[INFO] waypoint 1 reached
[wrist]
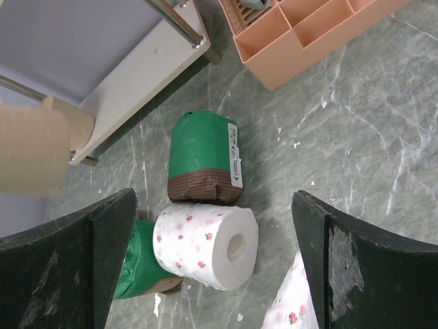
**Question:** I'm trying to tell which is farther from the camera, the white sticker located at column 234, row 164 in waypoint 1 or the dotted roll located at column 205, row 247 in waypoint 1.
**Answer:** the white sticker

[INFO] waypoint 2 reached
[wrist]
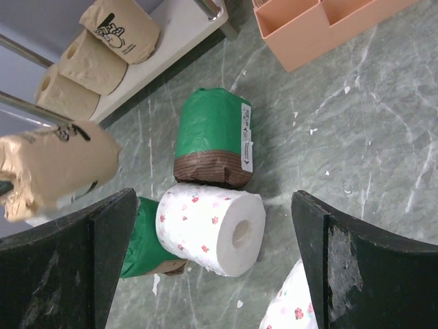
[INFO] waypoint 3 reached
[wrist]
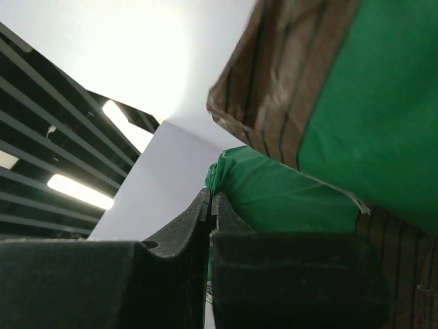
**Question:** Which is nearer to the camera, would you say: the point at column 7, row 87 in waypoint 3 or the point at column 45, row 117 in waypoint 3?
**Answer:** the point at column 7, row 87 in waypoint 3

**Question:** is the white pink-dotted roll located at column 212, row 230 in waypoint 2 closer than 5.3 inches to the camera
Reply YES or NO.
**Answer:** NO

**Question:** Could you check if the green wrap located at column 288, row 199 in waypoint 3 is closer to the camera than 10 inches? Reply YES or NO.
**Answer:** YES

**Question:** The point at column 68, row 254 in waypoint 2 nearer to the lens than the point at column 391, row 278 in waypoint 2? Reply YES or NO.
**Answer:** NO

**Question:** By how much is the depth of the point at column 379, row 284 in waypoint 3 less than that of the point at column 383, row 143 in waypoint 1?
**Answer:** 12.2 inches

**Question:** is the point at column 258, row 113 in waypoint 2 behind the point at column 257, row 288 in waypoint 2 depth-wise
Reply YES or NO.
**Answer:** YES

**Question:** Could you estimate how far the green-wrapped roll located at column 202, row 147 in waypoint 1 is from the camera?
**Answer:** 15.5 inches

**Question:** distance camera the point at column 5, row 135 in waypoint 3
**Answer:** 81.3 inches

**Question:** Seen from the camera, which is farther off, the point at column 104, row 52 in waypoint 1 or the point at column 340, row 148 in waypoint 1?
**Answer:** the point at column 104, row 52 in waypoint 1

